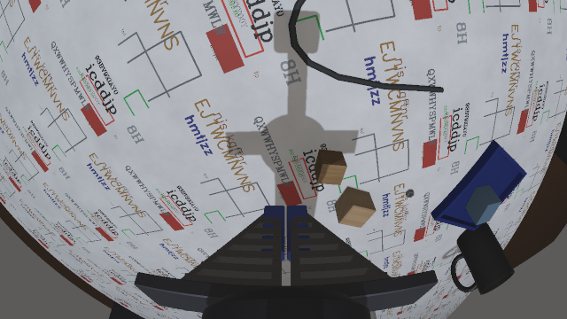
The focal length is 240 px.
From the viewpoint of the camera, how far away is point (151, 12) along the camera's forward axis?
147 millimetres

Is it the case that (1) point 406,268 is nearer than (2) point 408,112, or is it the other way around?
(2) point 408,112

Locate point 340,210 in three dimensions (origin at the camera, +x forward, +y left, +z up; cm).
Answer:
(25.6, -6.2, -5.5)

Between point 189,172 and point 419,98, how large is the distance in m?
0.240

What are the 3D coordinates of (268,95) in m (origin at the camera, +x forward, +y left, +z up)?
(0.196, 0.012, 0.053)

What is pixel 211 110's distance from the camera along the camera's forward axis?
0.202 metres

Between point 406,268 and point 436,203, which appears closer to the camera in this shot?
point 436,203

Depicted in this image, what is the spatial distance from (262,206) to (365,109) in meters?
0.153

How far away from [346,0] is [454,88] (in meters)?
0.134

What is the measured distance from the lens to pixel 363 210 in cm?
23.9

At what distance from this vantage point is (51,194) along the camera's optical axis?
10.49 inches

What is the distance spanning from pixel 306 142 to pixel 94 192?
28.9cm

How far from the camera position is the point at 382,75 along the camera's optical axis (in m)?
0.186

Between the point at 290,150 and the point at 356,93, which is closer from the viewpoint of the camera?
the point at 356,93

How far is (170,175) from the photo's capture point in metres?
0.245

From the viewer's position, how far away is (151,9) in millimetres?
146

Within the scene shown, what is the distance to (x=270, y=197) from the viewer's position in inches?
10.46
